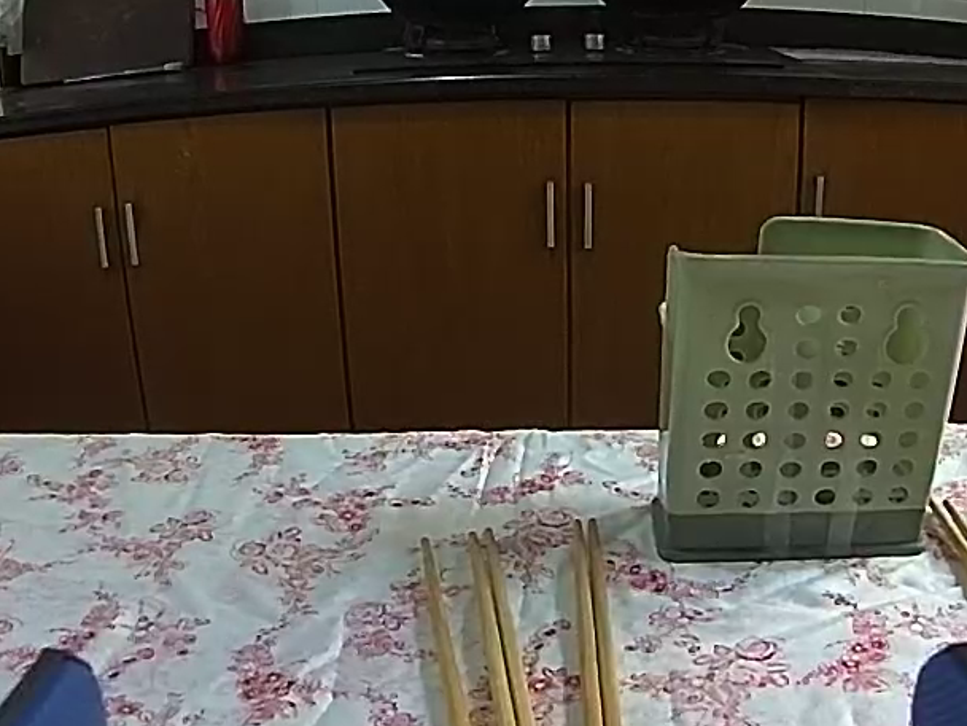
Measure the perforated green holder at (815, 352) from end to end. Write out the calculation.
Physical span ≈ 15.5 cm
Edge pixels: (809, 554), (823, 218)
Apparent span = √((823 − 809)² + (554 − 218)²) = 336 px
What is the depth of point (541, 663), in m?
0.37
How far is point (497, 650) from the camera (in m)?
0.37
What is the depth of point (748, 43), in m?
1.99
